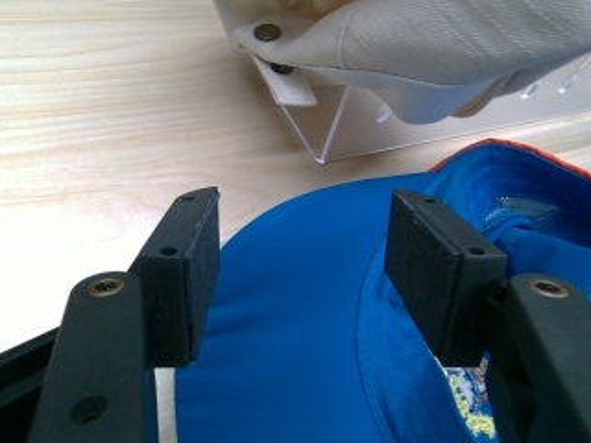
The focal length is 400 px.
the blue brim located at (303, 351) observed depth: 145 millimeters
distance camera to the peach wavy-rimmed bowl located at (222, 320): No peach wavy-rimmed bowl visible
